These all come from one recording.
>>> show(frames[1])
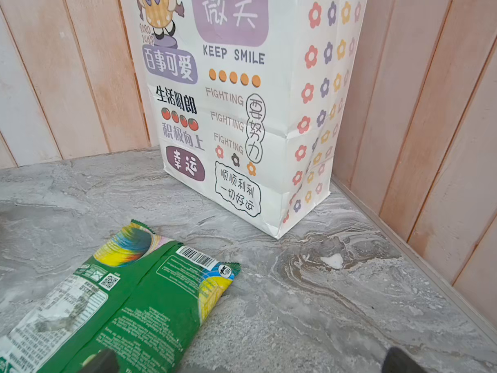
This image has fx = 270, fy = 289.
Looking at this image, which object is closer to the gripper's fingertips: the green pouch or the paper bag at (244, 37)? The green pouch.
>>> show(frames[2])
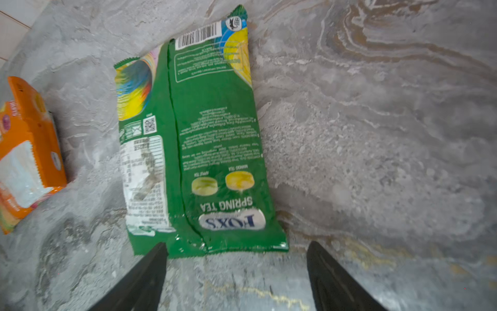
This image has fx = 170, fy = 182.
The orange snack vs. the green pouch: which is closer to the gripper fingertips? The green pouch.
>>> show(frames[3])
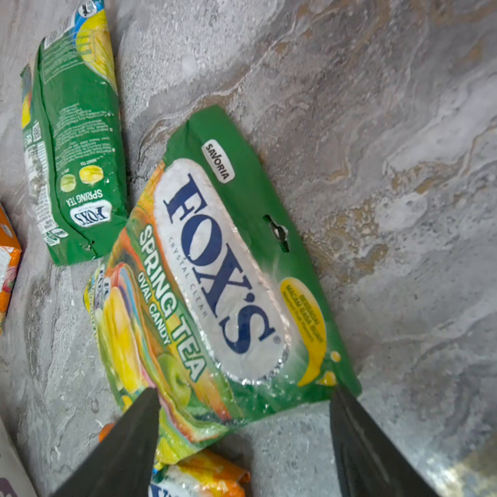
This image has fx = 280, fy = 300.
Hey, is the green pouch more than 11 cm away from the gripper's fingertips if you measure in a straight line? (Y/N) Y.
